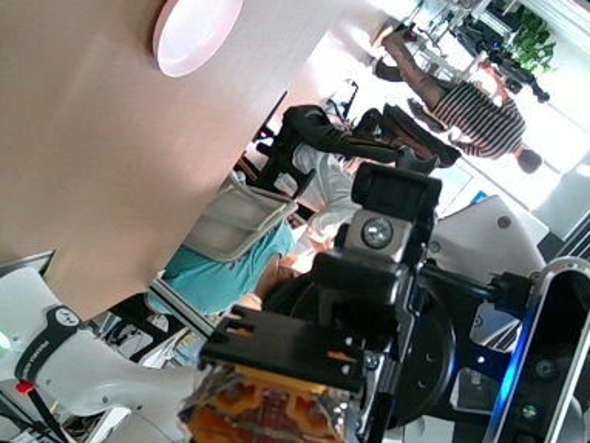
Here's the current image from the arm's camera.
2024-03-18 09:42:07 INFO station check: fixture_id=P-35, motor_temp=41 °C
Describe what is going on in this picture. This is a tilted view of a bright indoor workspace, with a large table and parts of robot equipment in the foreground. Some people are seated beyond the table, and another person is further back near a bright window. A green plant is visible in the background.
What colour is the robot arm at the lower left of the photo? Mostly white
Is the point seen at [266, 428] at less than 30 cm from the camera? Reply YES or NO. YES
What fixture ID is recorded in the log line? P-35
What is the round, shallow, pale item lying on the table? A plate or shallow dish
